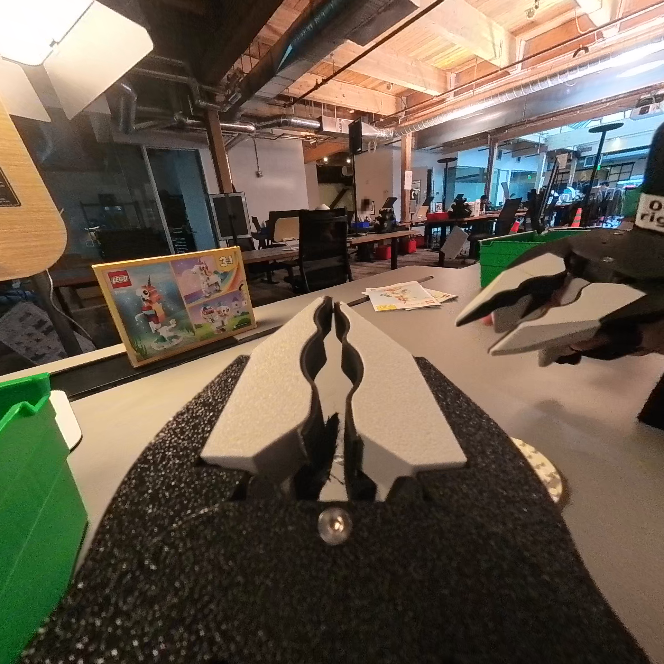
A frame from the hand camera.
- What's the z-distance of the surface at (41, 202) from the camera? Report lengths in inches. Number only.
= 11
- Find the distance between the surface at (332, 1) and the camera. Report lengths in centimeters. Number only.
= 249
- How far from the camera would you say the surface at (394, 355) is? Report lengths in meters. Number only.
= 0.10
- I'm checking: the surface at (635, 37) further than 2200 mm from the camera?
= yep
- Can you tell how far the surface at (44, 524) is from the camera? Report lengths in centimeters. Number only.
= 14
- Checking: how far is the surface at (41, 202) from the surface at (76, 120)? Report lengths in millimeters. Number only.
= 5692
